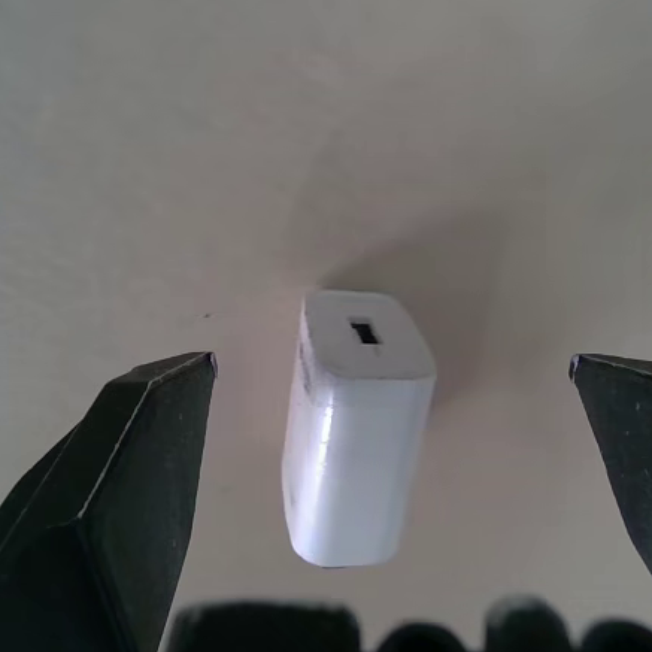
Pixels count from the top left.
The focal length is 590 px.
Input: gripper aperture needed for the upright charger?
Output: 2.8 centimetres
